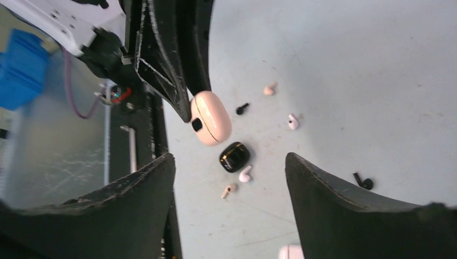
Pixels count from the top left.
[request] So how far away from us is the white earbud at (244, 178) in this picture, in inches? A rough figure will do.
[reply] 15in.
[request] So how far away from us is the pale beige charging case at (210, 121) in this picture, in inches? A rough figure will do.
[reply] 9in.
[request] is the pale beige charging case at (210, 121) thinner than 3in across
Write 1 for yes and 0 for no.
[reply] 1
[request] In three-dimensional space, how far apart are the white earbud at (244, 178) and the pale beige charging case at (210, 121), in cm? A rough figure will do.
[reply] 20cm.
